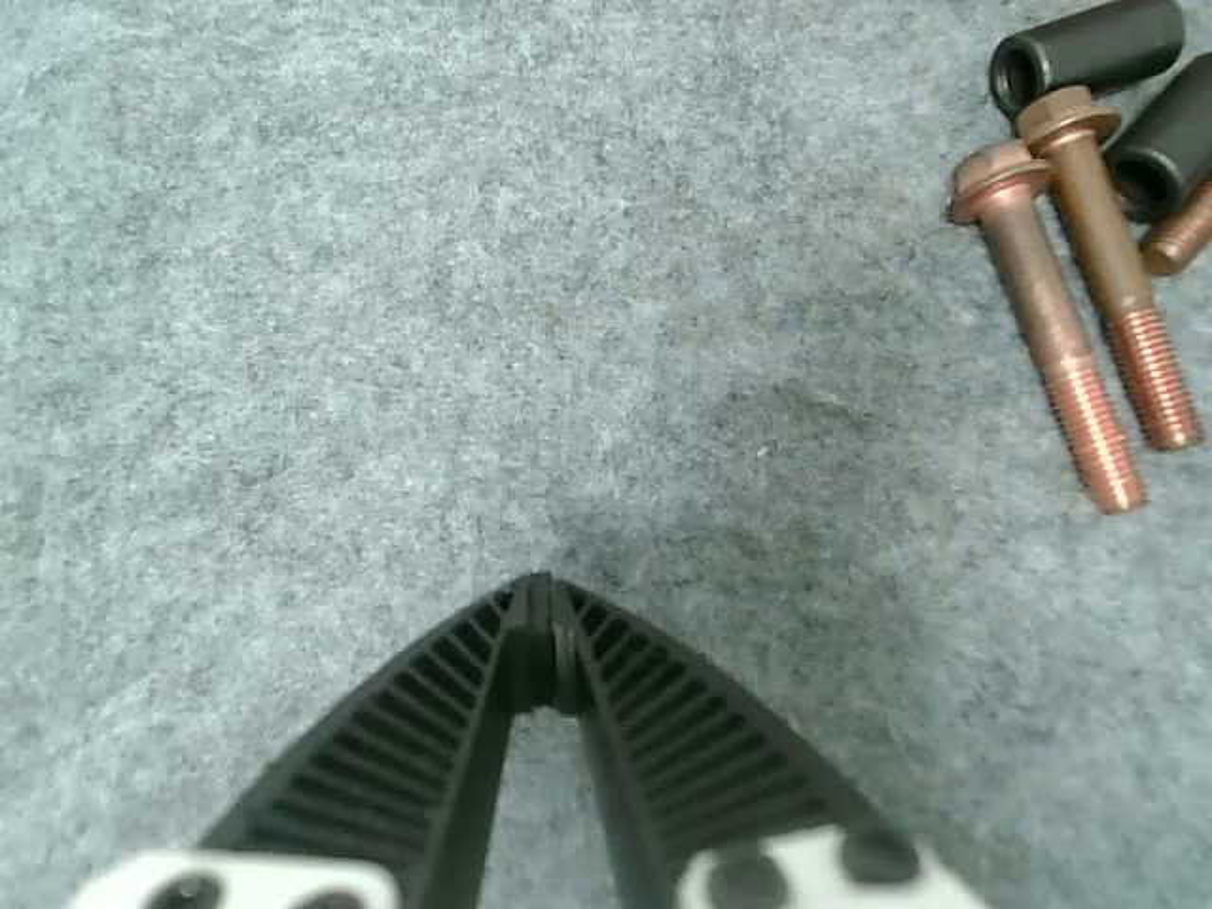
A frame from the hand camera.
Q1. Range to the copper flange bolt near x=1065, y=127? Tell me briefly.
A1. Measured from the camera, the copper flange bolt near x=1065, y=127 is 17 centimetres away.

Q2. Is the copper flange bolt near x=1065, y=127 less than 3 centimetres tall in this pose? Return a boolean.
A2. true

